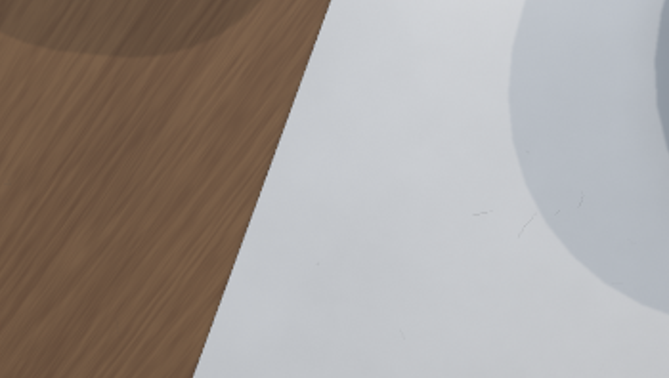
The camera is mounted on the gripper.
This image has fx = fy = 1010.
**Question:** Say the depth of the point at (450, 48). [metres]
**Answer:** Close to 0.343 m.

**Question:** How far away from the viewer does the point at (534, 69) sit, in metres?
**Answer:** Looks like 0.345 m.

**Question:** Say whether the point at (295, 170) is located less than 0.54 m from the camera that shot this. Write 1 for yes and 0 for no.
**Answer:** 1

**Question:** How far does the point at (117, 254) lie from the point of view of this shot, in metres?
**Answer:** Close to 0.382 m.

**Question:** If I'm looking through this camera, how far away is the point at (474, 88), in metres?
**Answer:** Around 0.349 m.

